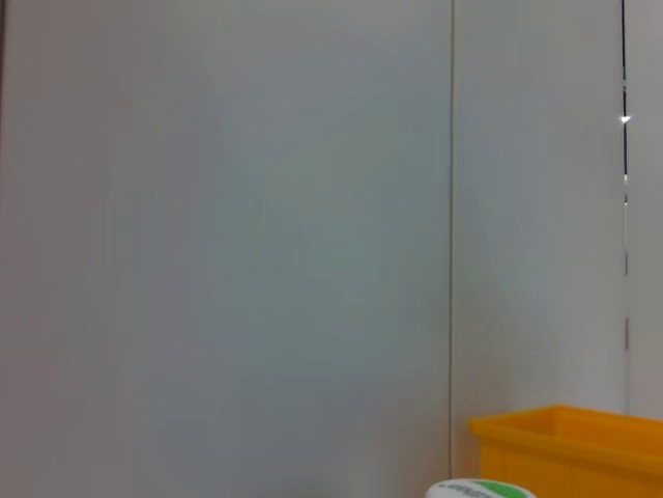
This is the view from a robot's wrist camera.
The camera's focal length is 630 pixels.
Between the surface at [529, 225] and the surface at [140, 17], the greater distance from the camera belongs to the surface at [529, 225].
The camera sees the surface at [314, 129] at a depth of 496 mm.
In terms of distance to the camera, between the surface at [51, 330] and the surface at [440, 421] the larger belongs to the surface at [440, 421].
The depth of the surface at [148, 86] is 407 mm.
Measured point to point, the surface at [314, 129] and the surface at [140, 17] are 152 mm apart.
